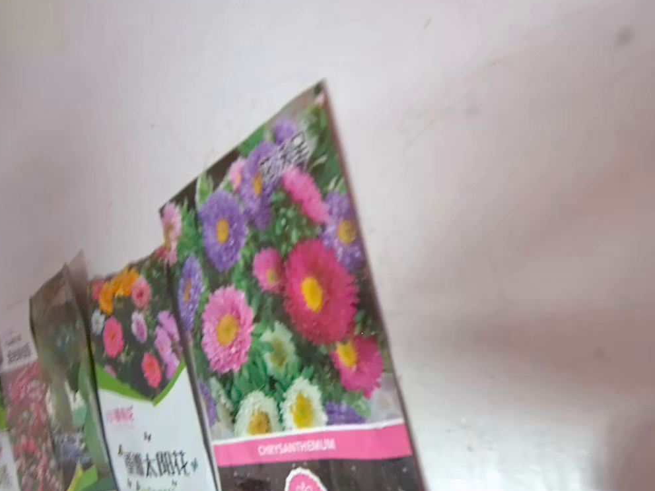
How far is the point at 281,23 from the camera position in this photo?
0.169m

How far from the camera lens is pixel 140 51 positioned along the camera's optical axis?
238 mm

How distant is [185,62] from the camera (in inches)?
8.36

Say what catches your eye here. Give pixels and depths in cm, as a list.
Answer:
- chrysanthemum packet [283, 336]: 17.5 cm

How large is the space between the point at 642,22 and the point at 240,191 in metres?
0.143

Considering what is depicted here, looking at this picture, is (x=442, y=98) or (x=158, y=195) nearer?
(x=442, y=98)

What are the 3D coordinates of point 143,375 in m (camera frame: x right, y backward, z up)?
(-0.096, -0.254, -0.067)

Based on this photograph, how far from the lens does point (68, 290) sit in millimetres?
315

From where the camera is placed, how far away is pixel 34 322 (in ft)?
1.204

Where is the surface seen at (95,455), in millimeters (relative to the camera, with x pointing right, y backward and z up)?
(-145, -303, -127)

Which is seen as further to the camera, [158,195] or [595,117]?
[158,195]

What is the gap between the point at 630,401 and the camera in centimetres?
9.0

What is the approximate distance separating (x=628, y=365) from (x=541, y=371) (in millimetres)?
21

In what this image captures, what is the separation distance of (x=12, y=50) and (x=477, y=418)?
15.35 inches

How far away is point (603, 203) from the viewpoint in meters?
0.094

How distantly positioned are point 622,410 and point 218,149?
17.0 centimetres

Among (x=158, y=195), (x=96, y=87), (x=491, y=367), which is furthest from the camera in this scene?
(x=96, y=87)

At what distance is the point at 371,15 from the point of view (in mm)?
140
